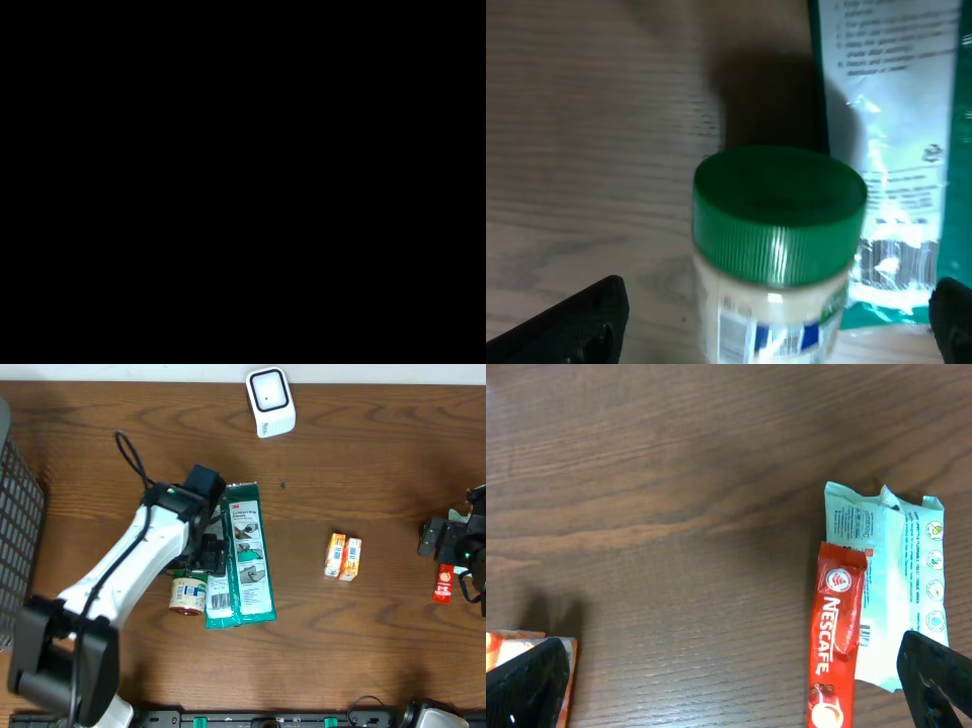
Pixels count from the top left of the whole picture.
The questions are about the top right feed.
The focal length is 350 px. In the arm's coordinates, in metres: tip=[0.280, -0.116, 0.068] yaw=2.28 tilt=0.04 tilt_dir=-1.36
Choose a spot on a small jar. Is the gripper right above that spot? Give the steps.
Small jar: pixel (772, 269)
Going straight down, the gripper lands at: (774, 262)
Offset right in the picture ≈ 0.000 m
Offset up in the picture ≈ -0.004 m
Picture right, in the arm's axes = (cos(yaw), sin(yaw)) = (cos(2.28), sin(2.28)) = (-0.651, 0.759)
Picture up, in the arm's axes = (-sin(yaw), cos(yaw)) = (-0.759, -0.651)
Move = offset right × picture right + offset up × picture up = 0.000 × (-0.651, 0.759) + (-0.004) × (-0.759, -0.651) = (0.003, 0.003) m
Goal = tip + move = (0.280, -0.116) + (0.003, 0.003) = (0.283, -0.113) m
Length of the move = √(0.003² + 0.003²) = 0.004 m
Lined up (within 0.02 m)? 0.004 < 0.02, so yes
